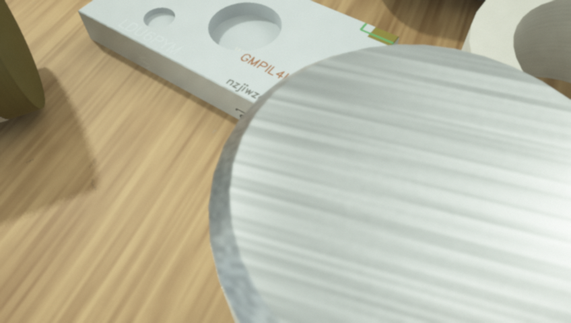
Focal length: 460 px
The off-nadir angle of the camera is 34 deg.
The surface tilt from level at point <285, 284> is 0 deg.
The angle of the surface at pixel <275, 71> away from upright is 90 deg.
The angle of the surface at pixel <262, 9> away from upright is 0 deg.
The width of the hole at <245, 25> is 0.04 m.
